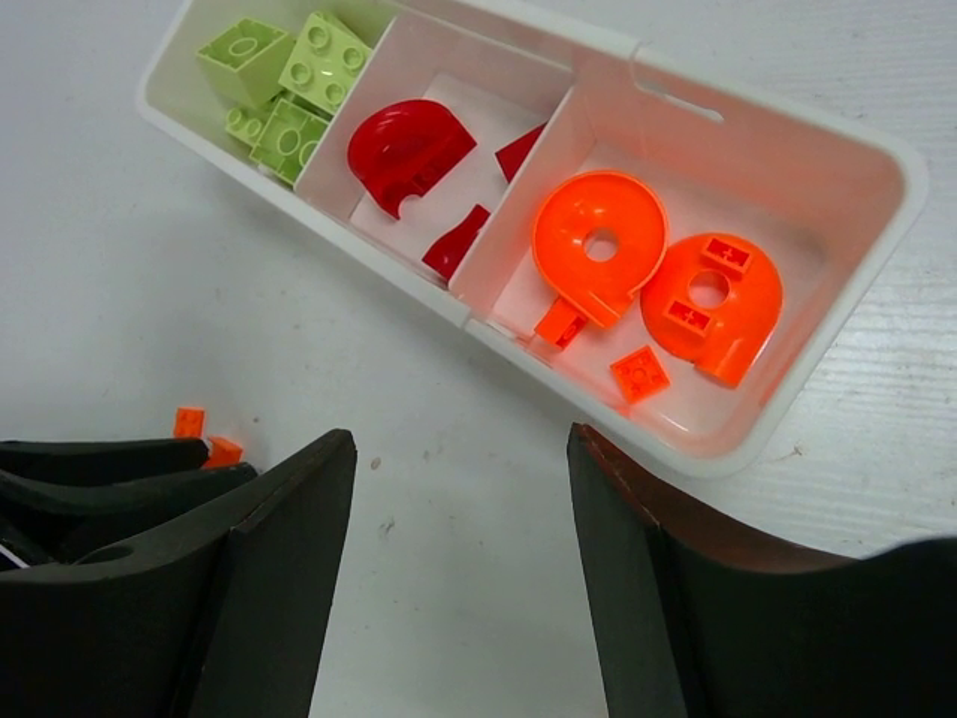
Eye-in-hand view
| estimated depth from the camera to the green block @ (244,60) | 26 cm. |
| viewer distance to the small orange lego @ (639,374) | 21 cm. |
